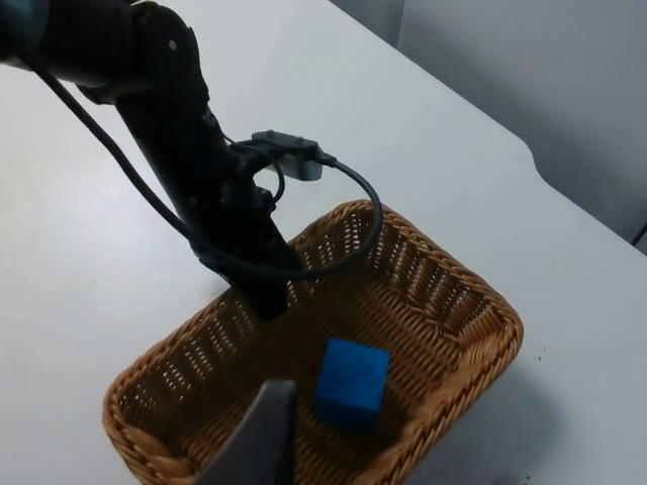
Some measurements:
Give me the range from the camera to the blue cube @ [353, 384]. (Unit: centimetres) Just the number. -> 46.2
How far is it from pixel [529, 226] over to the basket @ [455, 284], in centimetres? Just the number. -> 15.4
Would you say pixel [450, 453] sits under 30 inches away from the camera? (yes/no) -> Yes.
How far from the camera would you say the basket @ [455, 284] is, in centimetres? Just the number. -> 52.4
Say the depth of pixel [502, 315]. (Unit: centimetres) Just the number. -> 49.8
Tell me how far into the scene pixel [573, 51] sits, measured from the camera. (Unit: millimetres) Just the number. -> 632
